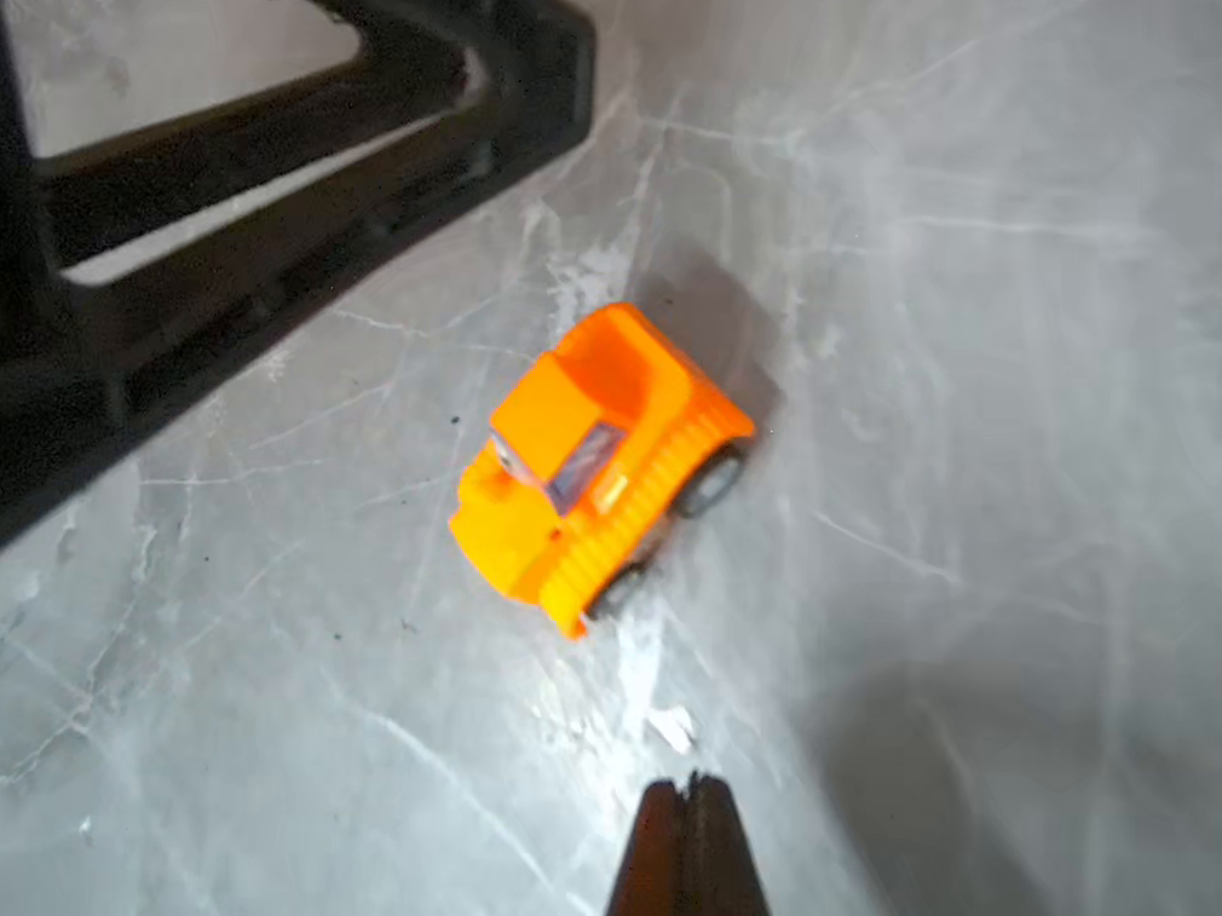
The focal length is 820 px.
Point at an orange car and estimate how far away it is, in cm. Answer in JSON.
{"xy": [618, 436], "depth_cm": 11.2}
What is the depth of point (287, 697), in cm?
15.1
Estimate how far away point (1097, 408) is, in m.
0.115
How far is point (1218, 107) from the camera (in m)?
0.116
